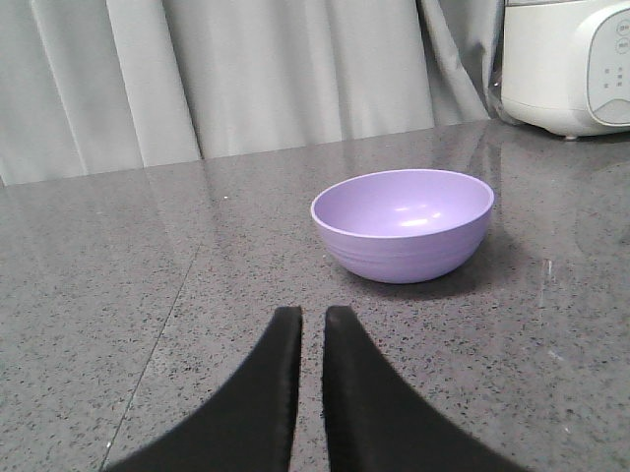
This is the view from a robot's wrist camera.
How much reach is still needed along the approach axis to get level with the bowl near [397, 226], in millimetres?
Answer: about 281 millimetres
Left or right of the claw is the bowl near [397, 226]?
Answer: right
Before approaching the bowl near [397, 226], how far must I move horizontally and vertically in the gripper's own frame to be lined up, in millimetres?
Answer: right: 74 millimetres, down: 82 millimetres
